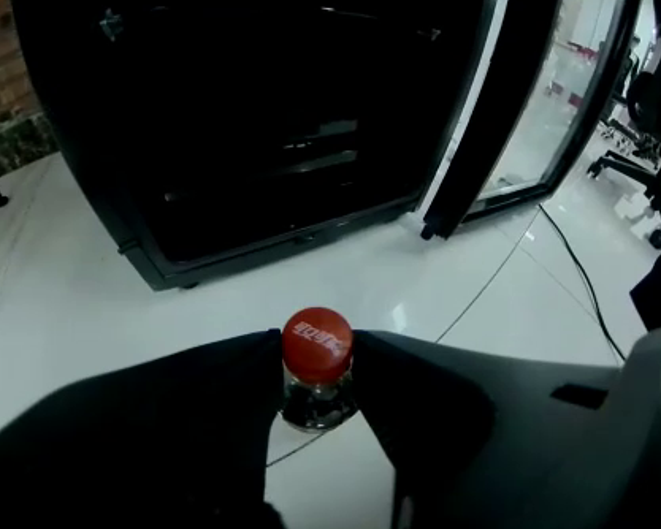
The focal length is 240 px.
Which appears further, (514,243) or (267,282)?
(514,243)

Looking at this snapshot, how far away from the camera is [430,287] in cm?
32.9

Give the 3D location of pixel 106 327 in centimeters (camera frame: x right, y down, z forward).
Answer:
(-28.4, 9.7, 24.0)

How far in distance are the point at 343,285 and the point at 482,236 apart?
266 millimetres

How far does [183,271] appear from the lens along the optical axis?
0.772 feet

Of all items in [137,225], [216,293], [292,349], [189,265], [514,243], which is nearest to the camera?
[292,349]

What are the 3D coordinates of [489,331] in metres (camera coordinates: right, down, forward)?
(0.222, 0.102, 0.314)

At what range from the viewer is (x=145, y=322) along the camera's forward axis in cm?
25.3

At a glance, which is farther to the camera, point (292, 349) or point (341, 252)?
point (341, 252)

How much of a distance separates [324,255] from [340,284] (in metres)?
0.04

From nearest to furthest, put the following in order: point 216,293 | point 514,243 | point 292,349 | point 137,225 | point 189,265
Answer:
1. point 292,349
2. point 137,225
3. point 189,265
4. point 216,293
5. point 514,243

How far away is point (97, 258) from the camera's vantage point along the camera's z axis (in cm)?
27.0

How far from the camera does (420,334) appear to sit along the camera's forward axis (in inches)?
11.73

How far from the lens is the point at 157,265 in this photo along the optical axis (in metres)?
0.21

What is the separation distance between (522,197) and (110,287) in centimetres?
69.7

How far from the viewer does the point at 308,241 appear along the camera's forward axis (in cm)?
30.2

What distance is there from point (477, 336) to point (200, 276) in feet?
1.19

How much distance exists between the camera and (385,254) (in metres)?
0.34

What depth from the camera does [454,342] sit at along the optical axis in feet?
0.98

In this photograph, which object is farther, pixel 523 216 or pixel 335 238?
pixel 523 216

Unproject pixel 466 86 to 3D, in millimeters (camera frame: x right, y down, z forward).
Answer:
(161, -192, 205)

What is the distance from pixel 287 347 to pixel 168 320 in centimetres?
24.4

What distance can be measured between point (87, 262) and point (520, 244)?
73.0 centimetres
